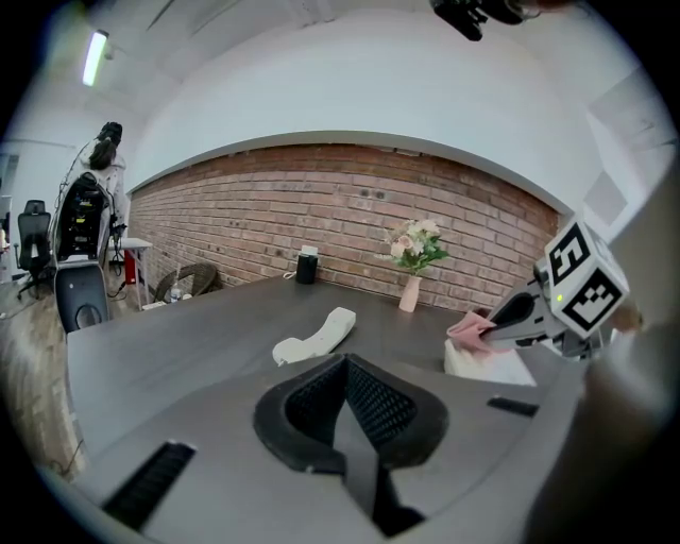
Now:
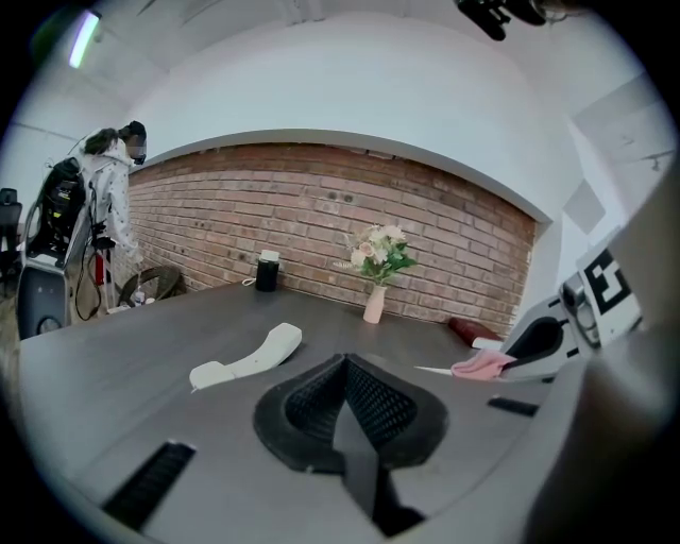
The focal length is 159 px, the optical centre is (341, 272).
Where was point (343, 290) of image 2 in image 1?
[378, 282]
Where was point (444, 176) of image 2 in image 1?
[469, 171]
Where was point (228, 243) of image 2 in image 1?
[265, 241]
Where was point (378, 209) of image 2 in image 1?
[409, 205]
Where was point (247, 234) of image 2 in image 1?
[283, 231]
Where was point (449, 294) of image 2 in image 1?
[478, 286]
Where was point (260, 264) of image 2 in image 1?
[301, 258]
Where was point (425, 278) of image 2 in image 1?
[455, 270]
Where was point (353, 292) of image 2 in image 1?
[387, 284]
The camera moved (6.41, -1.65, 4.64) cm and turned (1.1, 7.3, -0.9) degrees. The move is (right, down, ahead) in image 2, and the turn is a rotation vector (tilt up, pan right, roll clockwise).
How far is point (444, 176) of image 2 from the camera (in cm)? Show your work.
In image 1: (469, 171)
Lens distortion: too large to triangulate
Estimated depth ≈ 59.9 cm
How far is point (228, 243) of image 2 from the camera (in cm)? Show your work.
In image 1: (265, 241)
Lens distortion: too large to triangulate
Estimated depth ≈ 72.4 cm
